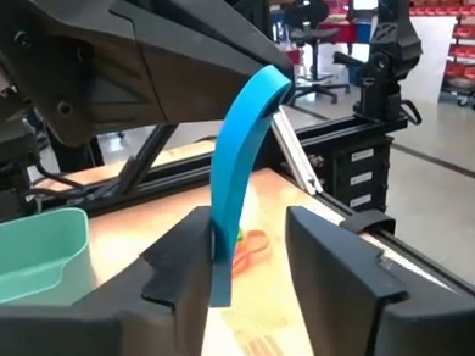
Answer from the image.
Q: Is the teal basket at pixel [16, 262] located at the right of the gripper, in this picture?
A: no
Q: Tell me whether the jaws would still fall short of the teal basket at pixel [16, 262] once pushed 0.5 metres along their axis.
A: no
